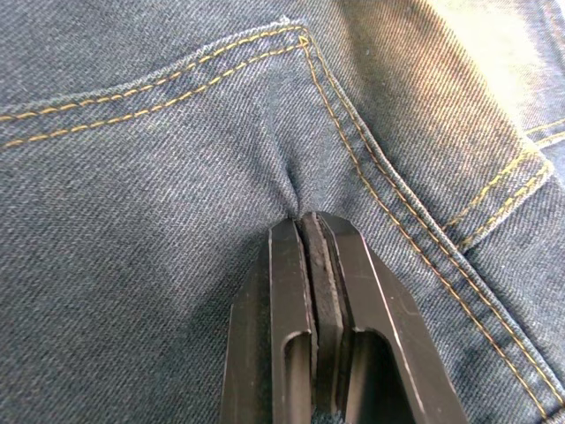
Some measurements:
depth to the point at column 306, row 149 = 0.099 meters.
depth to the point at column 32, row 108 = 0.075 meters.
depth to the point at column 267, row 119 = 0.093 meters.
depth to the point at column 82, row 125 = 0.078 meters.
